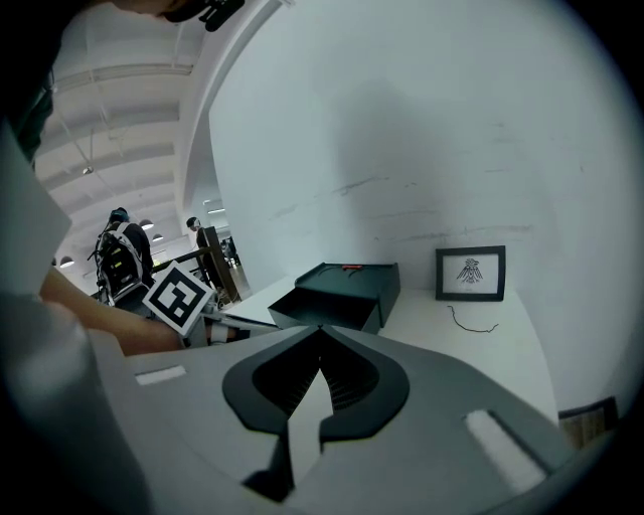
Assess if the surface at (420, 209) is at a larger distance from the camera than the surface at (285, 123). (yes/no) no
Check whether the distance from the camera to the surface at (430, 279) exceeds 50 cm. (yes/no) no
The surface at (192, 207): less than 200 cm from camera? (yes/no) no
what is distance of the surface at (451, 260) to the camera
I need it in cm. 26.3
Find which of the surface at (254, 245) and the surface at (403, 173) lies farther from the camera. surface at (254, 245)
